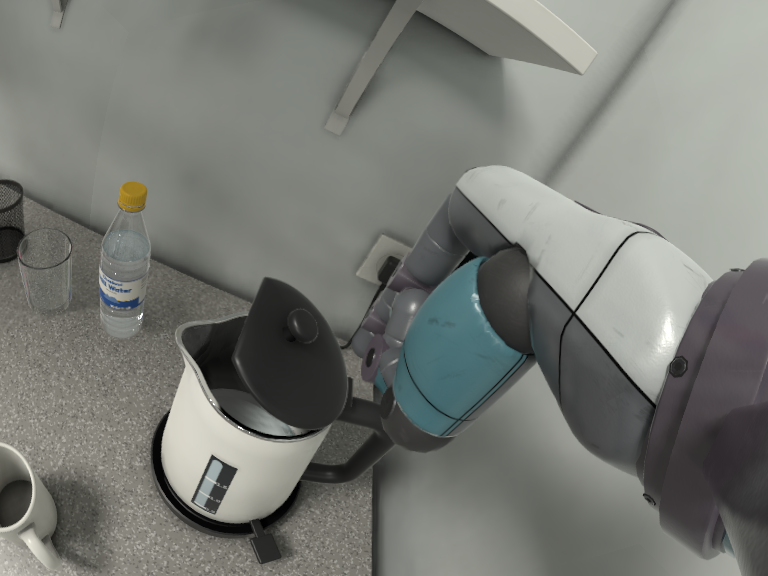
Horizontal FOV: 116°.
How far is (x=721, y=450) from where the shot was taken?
3.0 centimetres

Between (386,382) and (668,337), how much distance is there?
0.339ft

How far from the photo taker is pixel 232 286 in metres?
0.600

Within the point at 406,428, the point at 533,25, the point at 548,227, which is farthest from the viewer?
the point at 533,25

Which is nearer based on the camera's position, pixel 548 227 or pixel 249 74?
pixel 548 227

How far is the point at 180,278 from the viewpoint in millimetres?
553

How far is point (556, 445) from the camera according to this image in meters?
0.309

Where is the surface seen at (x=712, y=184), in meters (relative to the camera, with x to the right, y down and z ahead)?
(0.293, -0.092, 0.238)

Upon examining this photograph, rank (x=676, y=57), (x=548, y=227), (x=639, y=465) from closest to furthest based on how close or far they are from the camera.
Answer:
(x=639, y=465), (x=548, y=227), (x=676, y=57)

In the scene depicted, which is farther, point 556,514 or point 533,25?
point 556,514

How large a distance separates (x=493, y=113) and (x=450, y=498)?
485mm

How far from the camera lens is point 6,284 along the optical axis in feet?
1.134

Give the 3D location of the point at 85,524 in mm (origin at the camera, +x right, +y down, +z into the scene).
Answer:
(-301, 238, 242)

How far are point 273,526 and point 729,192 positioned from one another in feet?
1.862

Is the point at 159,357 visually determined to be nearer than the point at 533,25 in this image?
No

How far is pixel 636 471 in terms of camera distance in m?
0.064

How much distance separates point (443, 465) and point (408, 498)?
8.8cm

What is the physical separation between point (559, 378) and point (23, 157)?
31.57 inches

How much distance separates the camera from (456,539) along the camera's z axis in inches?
14.20

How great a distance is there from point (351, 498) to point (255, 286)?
363 millimetres

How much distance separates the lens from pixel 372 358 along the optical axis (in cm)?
16.6

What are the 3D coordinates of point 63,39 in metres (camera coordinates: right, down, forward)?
(-0.471, -0.365, 0.324)

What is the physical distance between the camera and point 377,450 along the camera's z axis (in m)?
0.329
